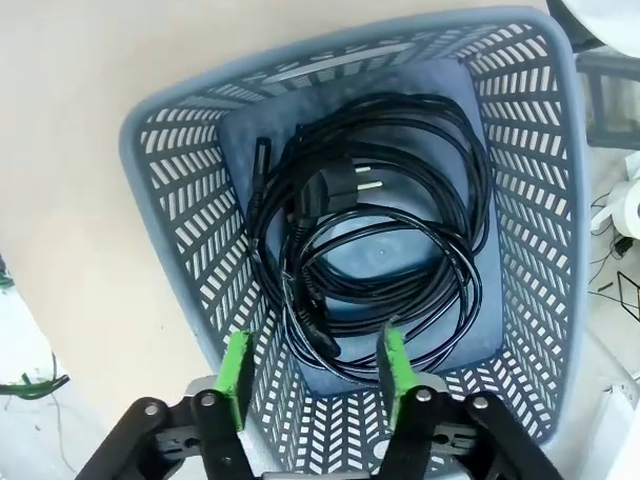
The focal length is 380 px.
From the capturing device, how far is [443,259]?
0.296 m

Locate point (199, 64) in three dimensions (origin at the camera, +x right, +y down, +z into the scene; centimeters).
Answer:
(-9.2, -13.5, 26.2)

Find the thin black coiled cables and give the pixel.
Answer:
[373,238]

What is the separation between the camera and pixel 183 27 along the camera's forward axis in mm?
251

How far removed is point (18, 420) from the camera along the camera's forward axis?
1706 millimetres

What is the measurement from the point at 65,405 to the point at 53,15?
6.778 feet

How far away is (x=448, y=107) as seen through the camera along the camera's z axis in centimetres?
25.8

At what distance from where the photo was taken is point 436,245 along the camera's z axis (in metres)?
0.303

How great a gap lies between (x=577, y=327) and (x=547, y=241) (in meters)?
0.058

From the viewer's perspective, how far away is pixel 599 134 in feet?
3.236

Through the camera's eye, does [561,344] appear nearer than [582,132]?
No

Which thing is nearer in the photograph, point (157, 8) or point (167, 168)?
point (167, 168)

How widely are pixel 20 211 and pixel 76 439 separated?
2138 mm

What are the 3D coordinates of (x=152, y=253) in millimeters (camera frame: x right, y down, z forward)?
(-150, 12, 319)

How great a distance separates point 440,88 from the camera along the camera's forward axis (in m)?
0.260

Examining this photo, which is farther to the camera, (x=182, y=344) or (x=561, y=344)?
(x=182, y=344)

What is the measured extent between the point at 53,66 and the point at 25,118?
0.060 metres

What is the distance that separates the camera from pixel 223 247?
0.814 ft
